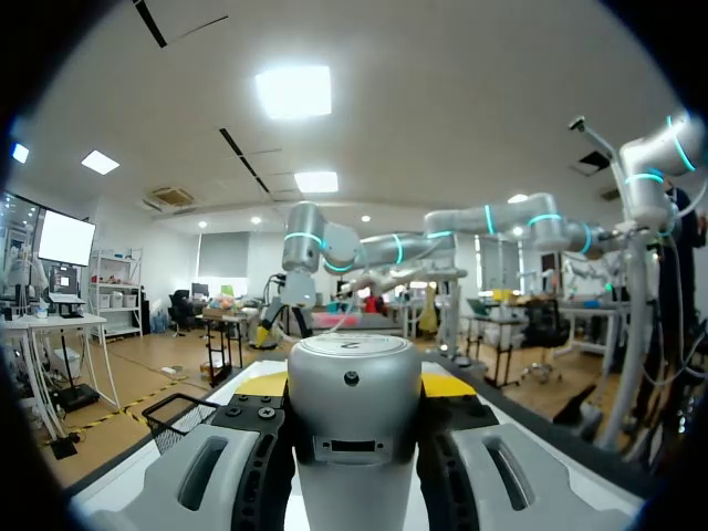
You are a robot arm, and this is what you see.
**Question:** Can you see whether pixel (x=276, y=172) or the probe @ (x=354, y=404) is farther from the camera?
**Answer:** pixel (x=276, y=172)

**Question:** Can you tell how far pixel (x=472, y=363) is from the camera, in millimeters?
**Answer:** 1944

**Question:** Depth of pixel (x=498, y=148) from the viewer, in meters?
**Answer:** 2.17

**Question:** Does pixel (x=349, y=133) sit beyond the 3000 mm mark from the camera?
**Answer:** No.

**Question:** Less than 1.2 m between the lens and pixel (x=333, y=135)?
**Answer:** No.

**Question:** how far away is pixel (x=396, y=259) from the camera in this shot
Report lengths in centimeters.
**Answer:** 79

